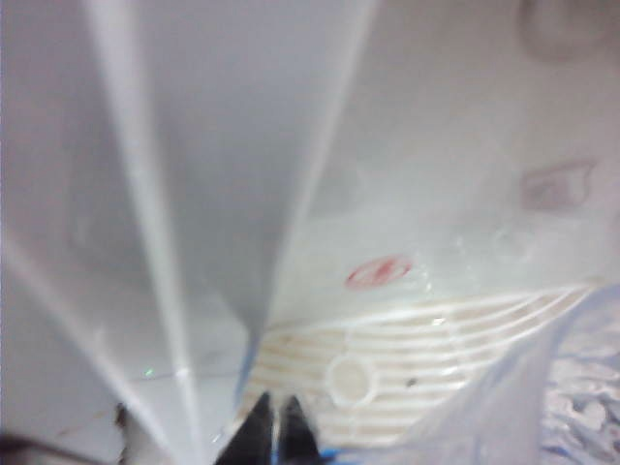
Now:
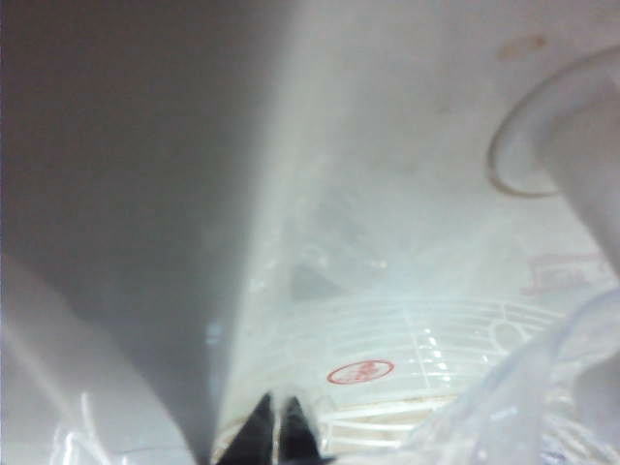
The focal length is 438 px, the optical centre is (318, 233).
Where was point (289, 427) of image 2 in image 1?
on the gripper
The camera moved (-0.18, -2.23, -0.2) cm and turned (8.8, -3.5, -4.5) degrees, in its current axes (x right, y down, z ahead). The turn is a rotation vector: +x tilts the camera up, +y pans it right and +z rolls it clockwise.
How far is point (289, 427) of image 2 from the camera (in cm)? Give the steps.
Same point in image 1: it moves with the camera, so can't triangulate
Estimated depth ≈ 8.4 cm
